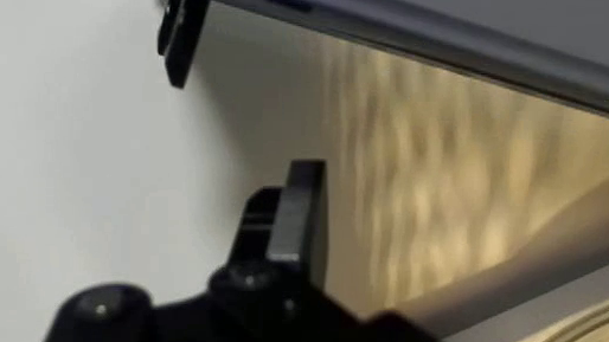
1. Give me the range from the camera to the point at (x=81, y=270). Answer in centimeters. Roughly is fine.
Approx. 37 cm.
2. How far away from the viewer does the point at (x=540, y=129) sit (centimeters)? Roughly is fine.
Approx. 40 cm.
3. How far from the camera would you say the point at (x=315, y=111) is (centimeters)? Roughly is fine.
Approx. 37 cm.
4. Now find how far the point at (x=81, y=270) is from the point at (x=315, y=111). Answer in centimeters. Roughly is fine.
Approx. 12 cm.
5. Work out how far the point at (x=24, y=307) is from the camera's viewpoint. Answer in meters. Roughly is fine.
Approx. 0.36 m.
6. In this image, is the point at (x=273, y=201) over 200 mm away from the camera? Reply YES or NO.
NO.
